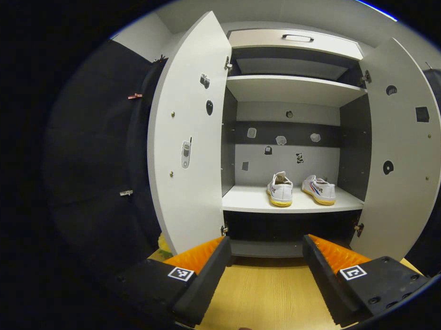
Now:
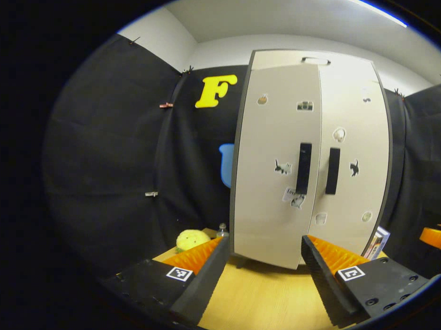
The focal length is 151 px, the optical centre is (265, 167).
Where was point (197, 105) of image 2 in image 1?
hidden
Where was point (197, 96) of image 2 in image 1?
hidden
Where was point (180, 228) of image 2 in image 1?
hidden
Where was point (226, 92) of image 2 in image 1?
hidden
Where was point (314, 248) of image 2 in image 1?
on the gripper
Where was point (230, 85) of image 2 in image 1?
hidden
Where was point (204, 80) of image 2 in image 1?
hidden
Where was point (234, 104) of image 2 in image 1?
hidden
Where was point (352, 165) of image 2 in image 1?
moved
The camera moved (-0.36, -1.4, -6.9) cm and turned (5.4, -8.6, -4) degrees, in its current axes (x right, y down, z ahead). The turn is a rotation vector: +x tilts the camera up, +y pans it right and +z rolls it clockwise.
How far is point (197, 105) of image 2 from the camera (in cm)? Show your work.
In image 1: hidden, so can't triangulate
Depth ≈ 91.0 cm
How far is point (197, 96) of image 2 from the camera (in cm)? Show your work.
In image 1: hidden, so can't triangulate
Depth ≈ 91.2 cm
